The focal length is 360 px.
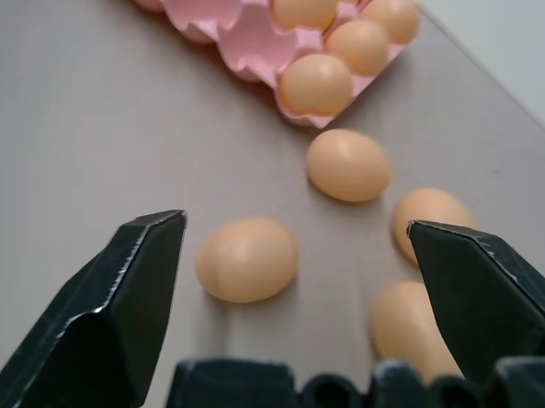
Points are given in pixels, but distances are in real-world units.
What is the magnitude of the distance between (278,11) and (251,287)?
0.556ft

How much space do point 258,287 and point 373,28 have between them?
0.17 meters

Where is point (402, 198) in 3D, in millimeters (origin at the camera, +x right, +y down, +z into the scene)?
(72, -3, 201)

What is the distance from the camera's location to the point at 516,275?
0.213 ft

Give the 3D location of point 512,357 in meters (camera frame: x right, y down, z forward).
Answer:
(0.042, 0.027, 0.063)

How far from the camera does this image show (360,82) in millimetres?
214

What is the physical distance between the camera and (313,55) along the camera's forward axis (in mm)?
203

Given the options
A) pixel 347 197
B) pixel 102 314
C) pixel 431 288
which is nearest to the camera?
pixel 102 314

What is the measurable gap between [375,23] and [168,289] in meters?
0.20

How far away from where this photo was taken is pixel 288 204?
19.6 cm

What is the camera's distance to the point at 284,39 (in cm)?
21.6

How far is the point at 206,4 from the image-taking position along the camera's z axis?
224mm

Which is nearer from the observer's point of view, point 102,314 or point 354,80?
point 102,314

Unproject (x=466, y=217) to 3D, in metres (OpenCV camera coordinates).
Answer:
(0.097, 0.007, 0.181)

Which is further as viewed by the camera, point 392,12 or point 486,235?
point 392,12

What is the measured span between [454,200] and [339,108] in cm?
7.9

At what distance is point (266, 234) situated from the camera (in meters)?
0.15

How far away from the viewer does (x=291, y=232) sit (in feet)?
0.61

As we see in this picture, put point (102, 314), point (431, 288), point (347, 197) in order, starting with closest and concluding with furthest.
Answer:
point (102, 314) < point (431, 288) < point (347, 197)

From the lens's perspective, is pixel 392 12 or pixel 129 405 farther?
pixel 392 12

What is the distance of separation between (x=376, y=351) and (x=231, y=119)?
150 millimetres

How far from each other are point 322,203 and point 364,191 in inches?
1.07

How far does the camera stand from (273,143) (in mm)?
218
